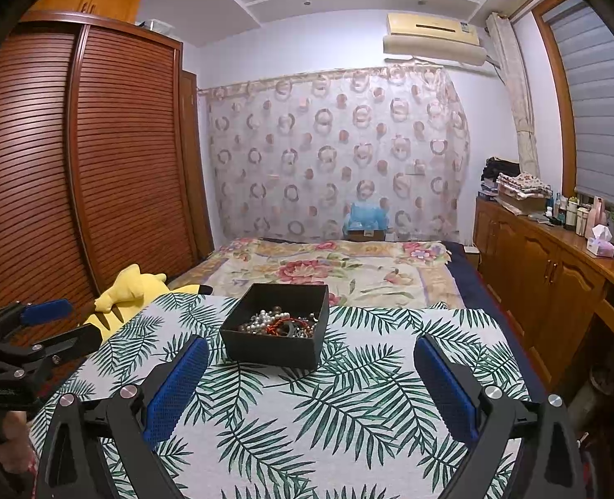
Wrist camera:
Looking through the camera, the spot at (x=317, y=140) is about 2.021m away.
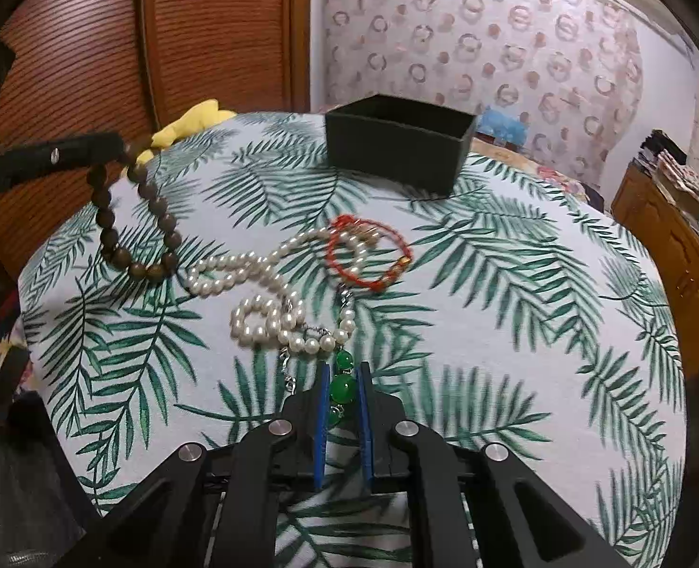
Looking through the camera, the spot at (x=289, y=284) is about 0.171m away.
